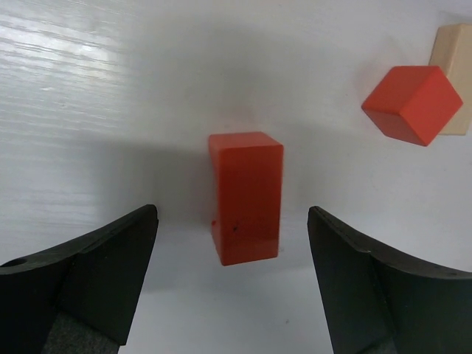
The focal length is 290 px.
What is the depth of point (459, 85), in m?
0.161
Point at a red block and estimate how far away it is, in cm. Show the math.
Location: (415, 99)
Endpoints: (386, 135), (440, 70)
Size in the image = √((440 - 386)² + (135 - 70)²) = 85 px
Physical size ≈ 4.3 cm
Distance = focal length × physical size / size in the image = 290 × 4.3 / 85 = 14.7 cm
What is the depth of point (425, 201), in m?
0.204
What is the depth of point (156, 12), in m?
0.122
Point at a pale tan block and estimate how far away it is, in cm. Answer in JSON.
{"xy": [451, 54], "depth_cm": 15.5}
